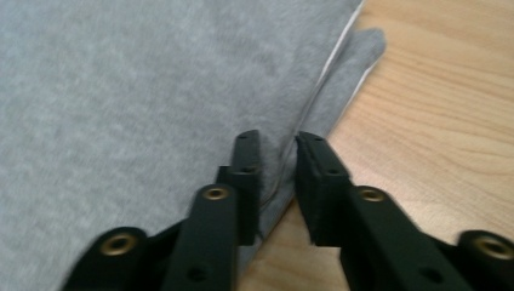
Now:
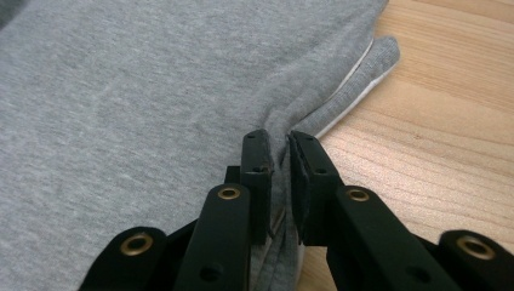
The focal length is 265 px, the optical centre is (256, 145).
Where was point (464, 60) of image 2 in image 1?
[459, 12]
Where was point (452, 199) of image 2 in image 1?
[444, 107]
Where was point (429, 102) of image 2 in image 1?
[429, 39]
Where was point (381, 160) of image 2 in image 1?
[388, 77]
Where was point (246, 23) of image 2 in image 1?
out of view
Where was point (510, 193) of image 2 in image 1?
[489, 105]
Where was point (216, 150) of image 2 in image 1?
[256, 59]
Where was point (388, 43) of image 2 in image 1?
moved
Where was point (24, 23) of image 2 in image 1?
out of view
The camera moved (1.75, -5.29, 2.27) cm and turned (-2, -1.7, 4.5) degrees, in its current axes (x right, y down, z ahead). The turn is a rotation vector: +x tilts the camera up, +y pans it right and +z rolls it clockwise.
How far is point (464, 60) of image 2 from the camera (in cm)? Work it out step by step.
In image 1: (459, 12)
Lens distortion: small
Without the rotation = (459, 12) rotated by (2, 1.7, -4.5) degrees = (464, -20)
Shift in y = -20 - 60 = -80 px
Pixels from centre = -20 - 145 = -165 px
Depth = (focal length × move down - pixels from centre × move ahead) / shift = (265 × (-5.29) - (-165) × 2.27) / (-80) = (-1401.85 - (-374.55)) / (-80) = -1027.3 / (-80) = 12.8 cm
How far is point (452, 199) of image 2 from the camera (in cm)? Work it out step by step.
In image 1: (444, 107)
Lens distortion: small
Without the rotation = (444, 107) rotated by (2, 1.7, -4.5) degrees = (453, 81)
Shift in y = 81 - 199 = -118 px
Pixels from centre = 81 - 145 = -64 px
Depth = (focal length × move down - pixels from centre × move ahead) / shift = (265 × (-5.29) - (-64) × 2.27) / (-118) = (-1401.85 - (-145.28)) / (-118) = -1256.57 / (-118) = 10.6 cm
